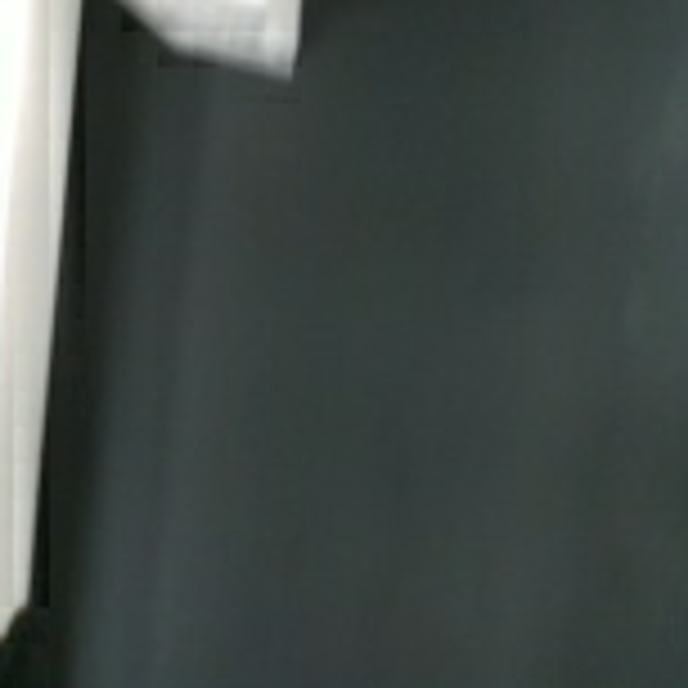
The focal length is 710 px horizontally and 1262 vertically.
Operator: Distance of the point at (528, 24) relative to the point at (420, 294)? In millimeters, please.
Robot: 49 mm
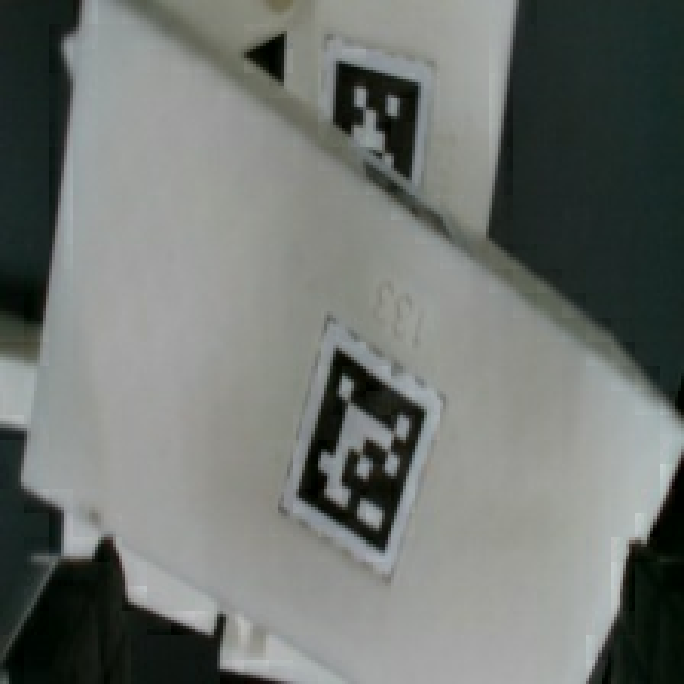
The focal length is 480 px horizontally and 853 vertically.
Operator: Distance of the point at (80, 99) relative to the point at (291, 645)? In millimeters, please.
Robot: 71 mm
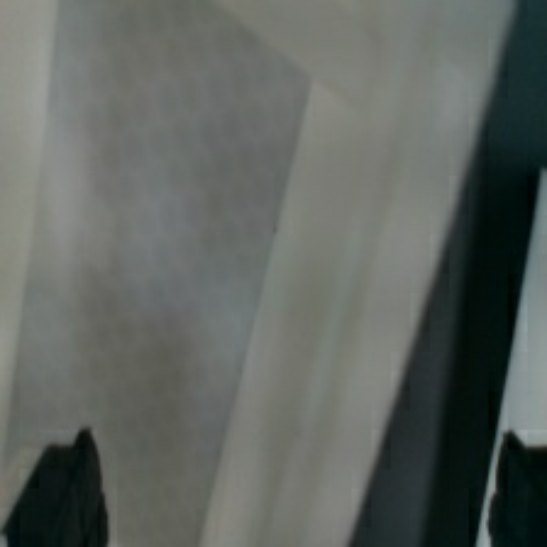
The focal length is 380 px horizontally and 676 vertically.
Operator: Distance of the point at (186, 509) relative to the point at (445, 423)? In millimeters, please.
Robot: 88 mm
